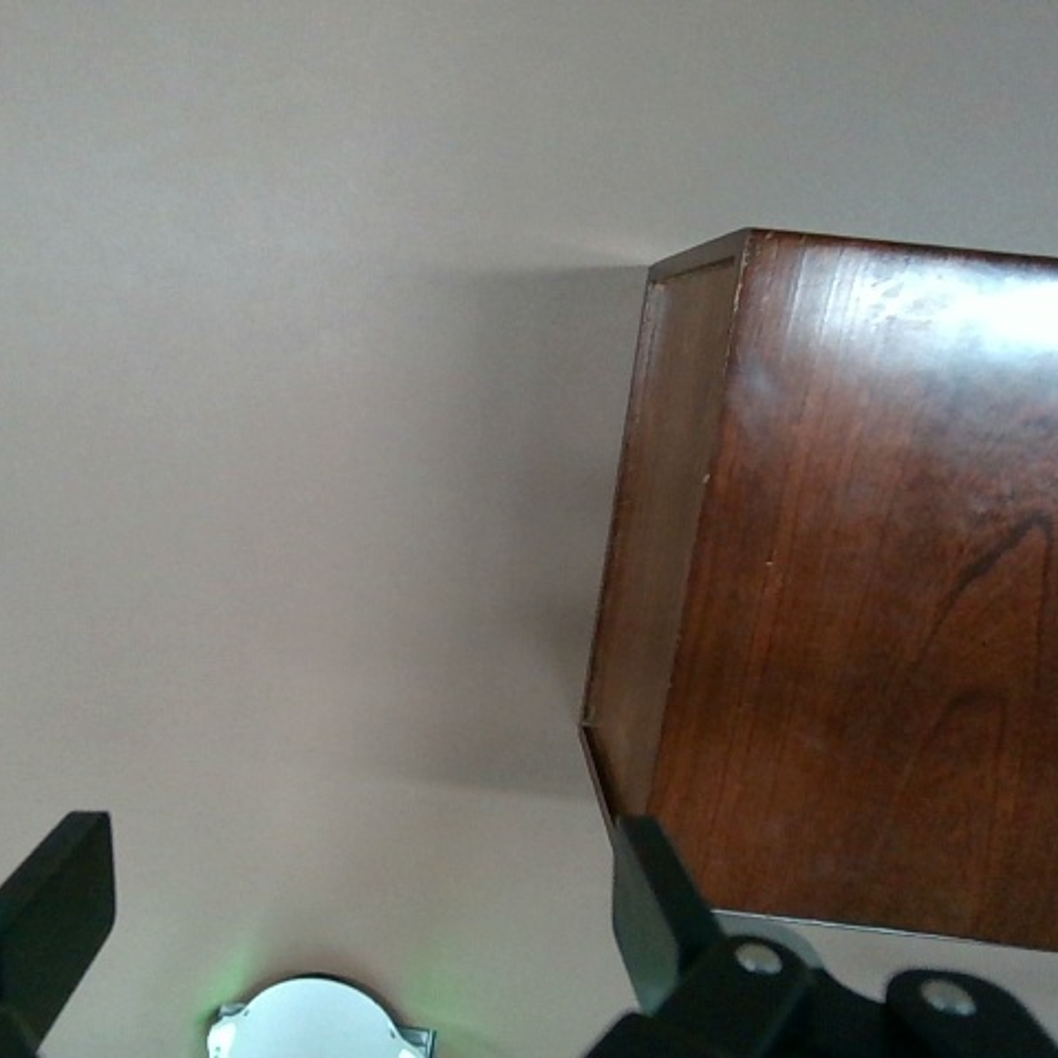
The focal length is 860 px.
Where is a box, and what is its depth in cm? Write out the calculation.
Pixel: (876, 594)
Edges: (839, 920), (907, 247)
Apparent span = √((907 - 839)² + (920 - 247)²) = 676 px
Real span ≈ 33.9 cm
Distance = focal length × real span / apparent span = 860 × 33.9 / 676 = 43.1 cm
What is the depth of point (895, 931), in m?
0.447
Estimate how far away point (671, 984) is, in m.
0.118
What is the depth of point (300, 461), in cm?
62.5
